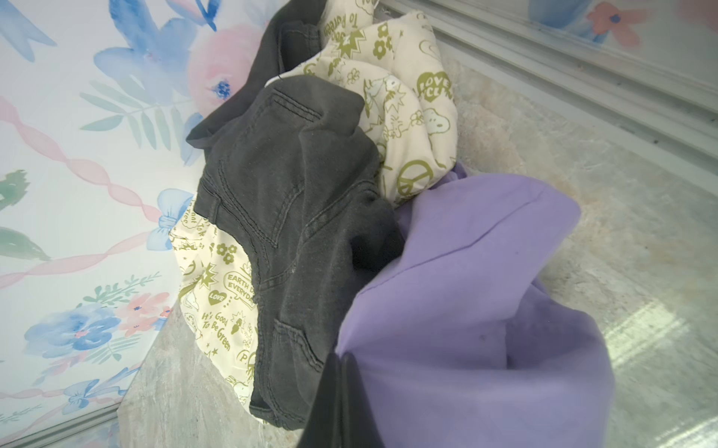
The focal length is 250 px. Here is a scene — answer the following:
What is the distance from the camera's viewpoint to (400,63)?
0.841 feet

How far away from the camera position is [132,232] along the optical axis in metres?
0.45

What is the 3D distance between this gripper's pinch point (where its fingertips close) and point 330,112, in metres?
0.19

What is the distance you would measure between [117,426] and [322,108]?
1.05 metres

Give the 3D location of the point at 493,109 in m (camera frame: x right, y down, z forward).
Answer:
(0.148, -0.104, 0.242)

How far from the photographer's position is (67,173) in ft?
1.12

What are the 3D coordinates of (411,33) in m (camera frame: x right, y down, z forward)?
(0.072, -0.180, 0.253)

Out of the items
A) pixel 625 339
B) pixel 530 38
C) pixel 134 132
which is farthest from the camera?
pixel 134 132

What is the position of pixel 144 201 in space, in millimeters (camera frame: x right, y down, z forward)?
(-330, -36, 426)

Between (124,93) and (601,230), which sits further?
(124,93)

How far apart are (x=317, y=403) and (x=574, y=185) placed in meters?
0.25

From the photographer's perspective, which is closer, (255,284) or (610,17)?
(610,17)

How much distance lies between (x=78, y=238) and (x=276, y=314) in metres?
0.38

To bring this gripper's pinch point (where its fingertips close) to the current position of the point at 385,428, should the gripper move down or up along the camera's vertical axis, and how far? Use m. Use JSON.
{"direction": "down", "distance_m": 0.020}

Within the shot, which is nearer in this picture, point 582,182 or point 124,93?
point 582,182

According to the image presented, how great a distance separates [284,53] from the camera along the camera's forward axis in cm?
33.4

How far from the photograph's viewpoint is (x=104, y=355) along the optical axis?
601mm

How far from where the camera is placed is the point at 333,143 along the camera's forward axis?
19.8 centimetres

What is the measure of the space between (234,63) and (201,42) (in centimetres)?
4.6

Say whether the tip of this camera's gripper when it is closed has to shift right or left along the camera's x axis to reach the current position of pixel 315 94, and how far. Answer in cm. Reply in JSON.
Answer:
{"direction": "left", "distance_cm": 2.2}

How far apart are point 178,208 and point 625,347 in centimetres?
59.3

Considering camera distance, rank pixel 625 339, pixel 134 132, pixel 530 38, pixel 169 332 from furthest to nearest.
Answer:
pixel 169 332 > pixel 134 132 > pixel 530 38 > pixel 625 339

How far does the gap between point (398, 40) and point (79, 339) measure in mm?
783

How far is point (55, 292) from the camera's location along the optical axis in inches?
17.21

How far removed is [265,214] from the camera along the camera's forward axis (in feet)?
0.88

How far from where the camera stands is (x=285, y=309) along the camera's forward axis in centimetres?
23.9

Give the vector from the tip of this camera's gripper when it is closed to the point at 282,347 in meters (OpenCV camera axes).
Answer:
(-0.056, 0.063, 0.154)
